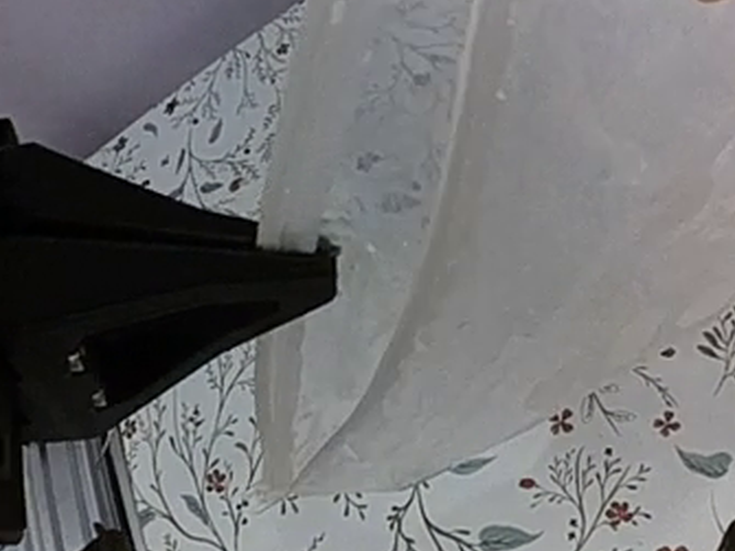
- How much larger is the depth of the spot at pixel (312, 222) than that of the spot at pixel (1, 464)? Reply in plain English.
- By about 1.4 inches.
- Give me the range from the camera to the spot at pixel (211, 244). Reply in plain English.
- Close to 6.3 inches.
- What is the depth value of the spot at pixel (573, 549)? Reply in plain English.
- About 13.2 inches.
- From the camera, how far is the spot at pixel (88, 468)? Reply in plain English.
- Roughly 19.8 inches.
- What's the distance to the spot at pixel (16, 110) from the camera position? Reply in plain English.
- The depth is 27.0 inches.
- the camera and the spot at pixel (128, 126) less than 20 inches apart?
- no
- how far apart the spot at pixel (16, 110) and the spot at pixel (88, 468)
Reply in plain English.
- About 15.1 inches apart.
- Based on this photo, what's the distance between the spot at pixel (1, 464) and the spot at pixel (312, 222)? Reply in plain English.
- roughly 3.3 inches
